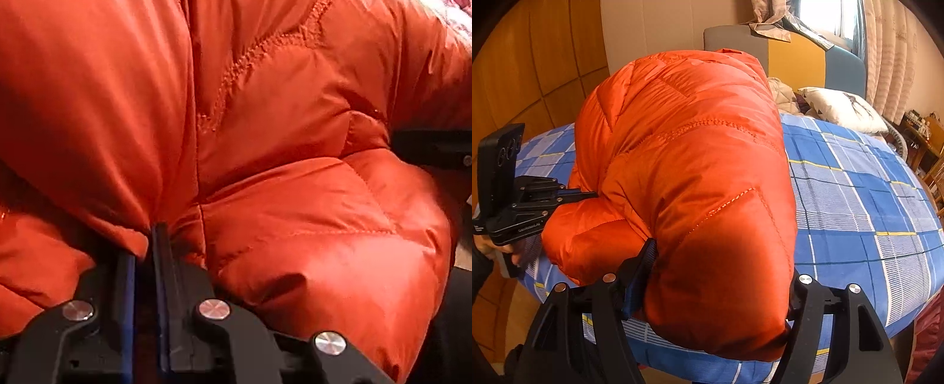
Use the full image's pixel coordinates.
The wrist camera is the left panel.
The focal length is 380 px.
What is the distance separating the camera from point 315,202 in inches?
4.73

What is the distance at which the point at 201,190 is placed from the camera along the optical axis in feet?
0.414

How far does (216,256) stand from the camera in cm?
11.0

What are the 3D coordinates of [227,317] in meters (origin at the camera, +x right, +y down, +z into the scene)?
(-0.001, 0.027, 0.079)

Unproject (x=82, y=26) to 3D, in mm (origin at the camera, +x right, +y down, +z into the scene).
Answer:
(-37, -41, 81)

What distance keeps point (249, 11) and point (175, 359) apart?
112mm

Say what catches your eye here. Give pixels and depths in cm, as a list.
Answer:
- orange puffer jacket (137,57): 9.3 cm

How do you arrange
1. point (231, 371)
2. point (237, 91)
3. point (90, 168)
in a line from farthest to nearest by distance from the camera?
1. point (237, 91)
2. point (90, 168)
3. point (231, 371)

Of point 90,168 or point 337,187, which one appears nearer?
point 90,168

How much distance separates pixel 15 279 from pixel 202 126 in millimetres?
75

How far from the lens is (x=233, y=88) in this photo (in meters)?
0.125

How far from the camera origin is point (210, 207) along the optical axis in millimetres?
125

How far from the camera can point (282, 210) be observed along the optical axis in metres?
0.118

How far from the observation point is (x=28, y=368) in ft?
0.186

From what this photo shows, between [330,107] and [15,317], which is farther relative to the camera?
[330,107]

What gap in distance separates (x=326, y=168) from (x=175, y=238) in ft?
0.198

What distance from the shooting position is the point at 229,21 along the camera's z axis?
0.120 meters
